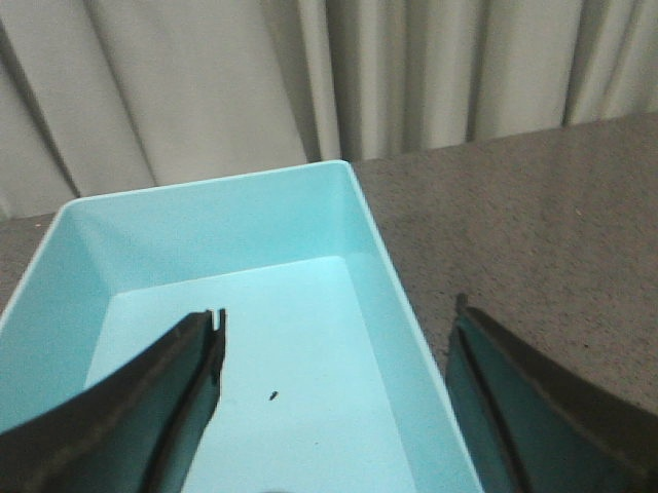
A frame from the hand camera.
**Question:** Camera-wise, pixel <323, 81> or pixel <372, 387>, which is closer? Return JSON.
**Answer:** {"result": "pixel <372, 387>"}

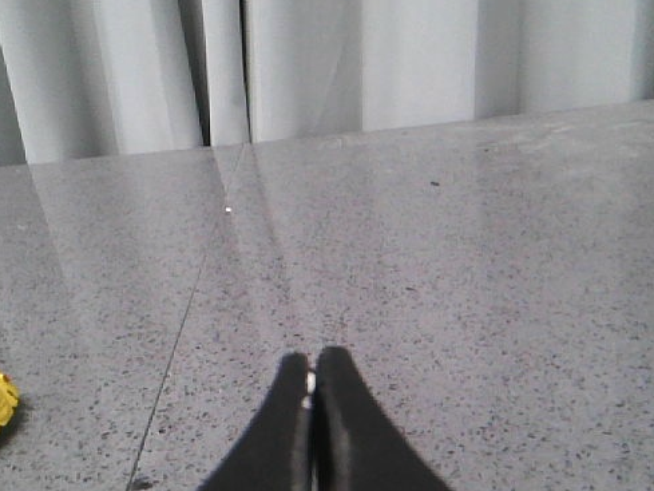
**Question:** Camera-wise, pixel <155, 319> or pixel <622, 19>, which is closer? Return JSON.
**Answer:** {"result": "pixel <155, 319>"}

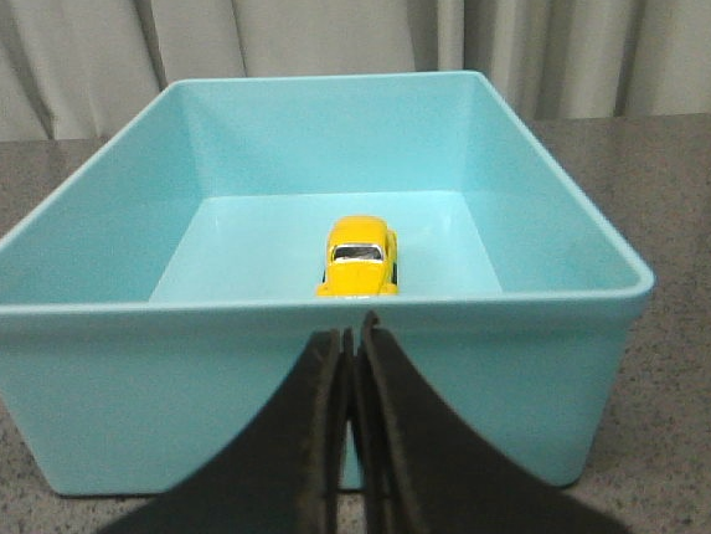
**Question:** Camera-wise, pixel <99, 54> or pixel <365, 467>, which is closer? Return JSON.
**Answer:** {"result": "pixel <365, 467>"}

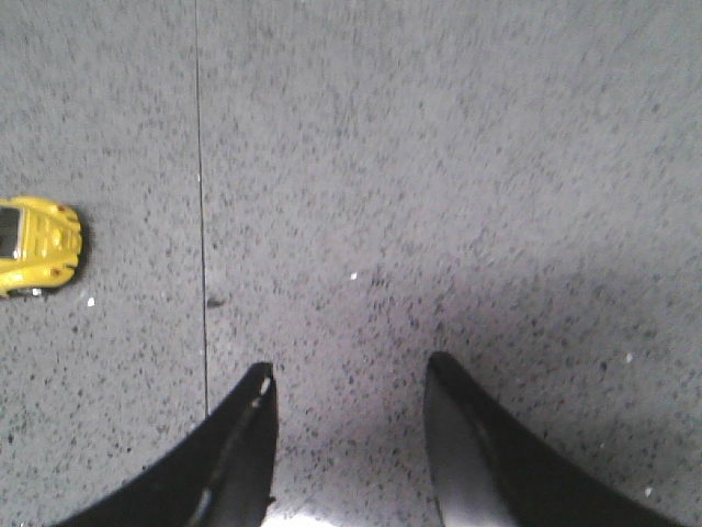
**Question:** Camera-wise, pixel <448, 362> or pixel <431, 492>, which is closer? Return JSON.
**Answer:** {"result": "pixel <448, 362>"}

